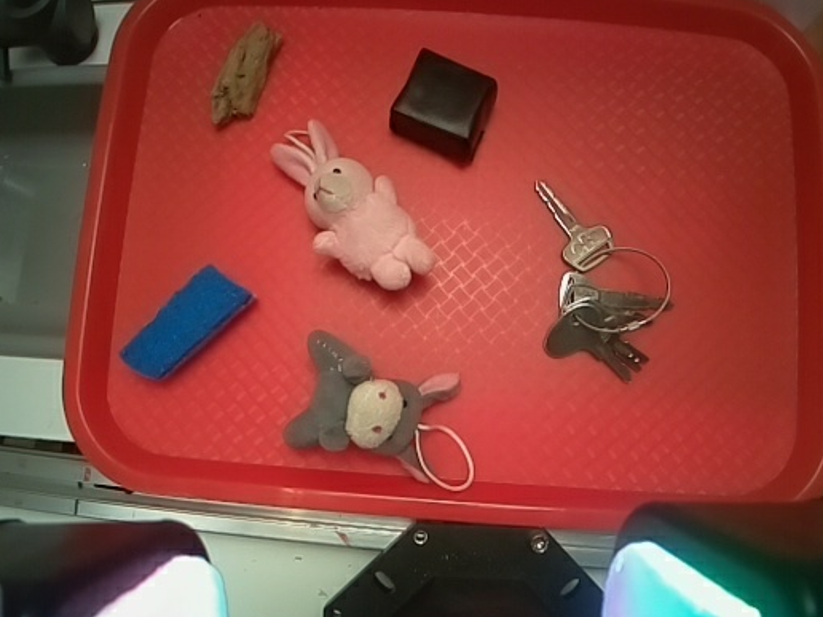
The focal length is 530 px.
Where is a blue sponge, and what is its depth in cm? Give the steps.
Pixel: (187, 322)
Endpoints: (136, 370), (232, 281)
Apparent size = sqrt((232 - 136)**2 + (370 - 281)**2) = 131 px
Actual size ~ 6.8 cm
Depth = focal length * actual size / apparent size = 530 * 6.8 / 131 = 27.5 cm
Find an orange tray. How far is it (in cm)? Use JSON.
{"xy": [804, 292], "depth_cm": 27.7}
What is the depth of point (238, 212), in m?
0.293
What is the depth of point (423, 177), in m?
0.291
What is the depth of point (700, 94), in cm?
29.1
